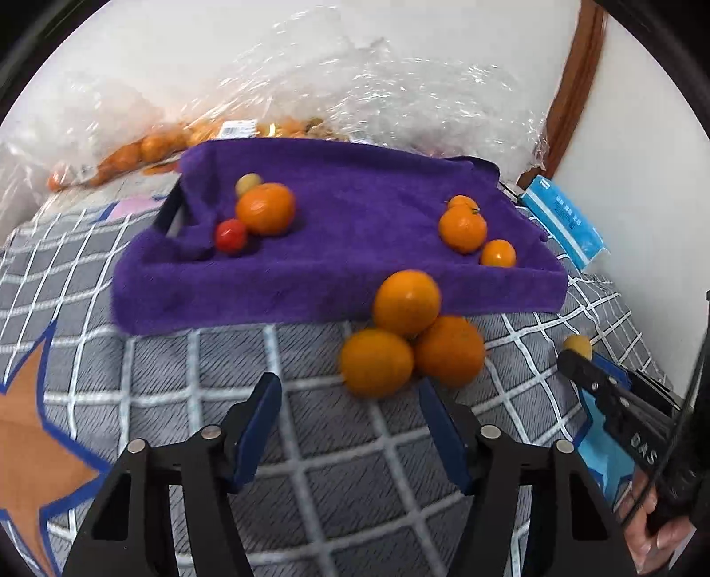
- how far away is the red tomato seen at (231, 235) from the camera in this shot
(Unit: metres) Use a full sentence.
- The red tomato seen at (231, 235) sits 0.152 m from the camera.
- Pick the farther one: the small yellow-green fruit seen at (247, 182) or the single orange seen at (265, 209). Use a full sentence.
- Checking the small yellow-green fruit seen at (247, 182) against the single orange seen at (265, 209), the farther from the camera turns out to be the small yellow-green fruit.
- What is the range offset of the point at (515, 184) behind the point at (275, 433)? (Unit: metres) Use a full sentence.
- Seen from the camera, the point at (515, 184) lies further off than the point at (275, 433) by about 0.389 m.
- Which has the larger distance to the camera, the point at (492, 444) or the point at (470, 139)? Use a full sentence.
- Of the point at (492, 444) and the point at (470, 139), the camera is farther from the point at (470, 139).
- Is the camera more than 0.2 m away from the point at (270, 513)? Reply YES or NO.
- NO
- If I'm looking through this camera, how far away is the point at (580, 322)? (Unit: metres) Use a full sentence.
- From the lens, the point at (580, 322) is about 0.198 m away.
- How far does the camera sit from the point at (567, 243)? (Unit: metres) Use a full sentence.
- Relative to the camera, the point at (567, 243) sits at a depth of 0.285 m.
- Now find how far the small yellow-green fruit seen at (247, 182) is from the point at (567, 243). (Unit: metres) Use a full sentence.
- The straight-line distance between the point at (567, 243) and the small yellow-green fruit seen at (247, 182) is 0.398 m.
